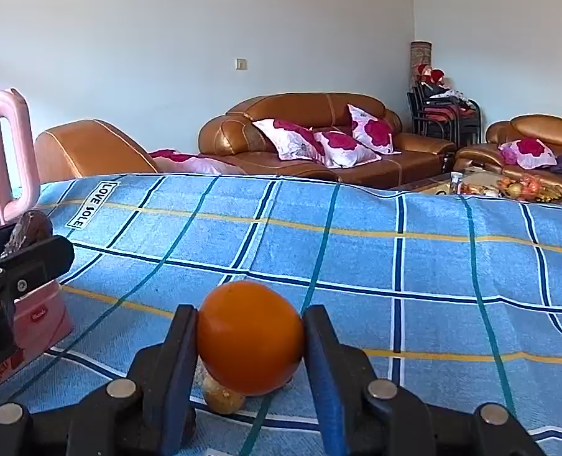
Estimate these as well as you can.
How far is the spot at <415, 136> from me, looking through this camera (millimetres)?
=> Estimated at 3408 millimetres.
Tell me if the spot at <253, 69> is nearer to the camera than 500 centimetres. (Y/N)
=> Y.
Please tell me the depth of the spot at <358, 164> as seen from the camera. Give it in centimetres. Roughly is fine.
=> About 258 centimetres from the camera.
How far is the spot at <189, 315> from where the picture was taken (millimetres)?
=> It's 110 millimetres away.
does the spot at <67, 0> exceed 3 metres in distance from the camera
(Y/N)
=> N.
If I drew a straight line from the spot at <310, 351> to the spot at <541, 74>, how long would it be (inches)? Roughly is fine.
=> 170 inches
